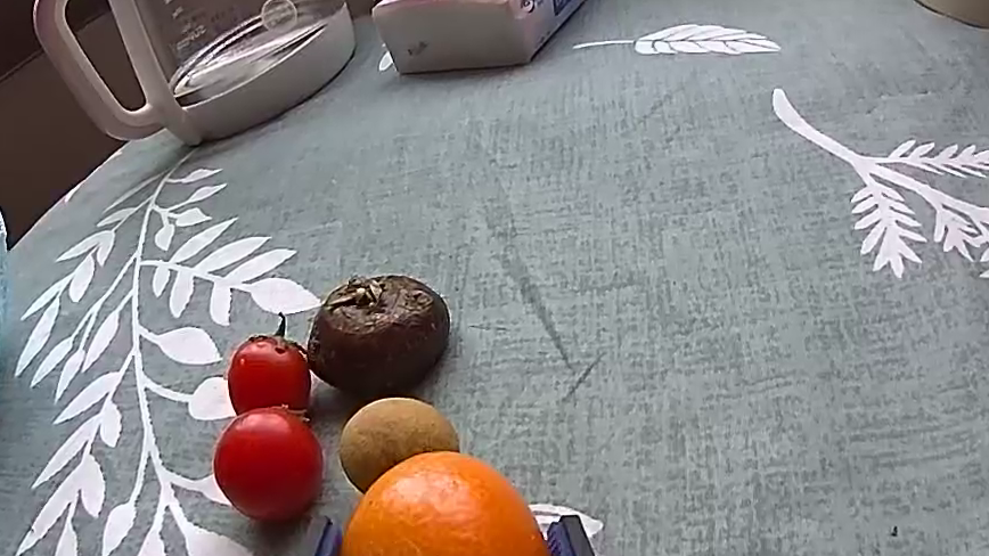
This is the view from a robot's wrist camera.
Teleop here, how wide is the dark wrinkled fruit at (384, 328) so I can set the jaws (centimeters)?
That'd be about 3.8 centimeters.
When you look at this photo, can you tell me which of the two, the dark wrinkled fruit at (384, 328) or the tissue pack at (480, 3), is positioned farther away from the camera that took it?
The tissue pack is further.
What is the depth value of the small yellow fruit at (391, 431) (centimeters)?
Close to 16.5 centimeters.
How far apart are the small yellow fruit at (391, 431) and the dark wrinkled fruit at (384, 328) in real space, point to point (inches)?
Somewhere around 1.7 inches.
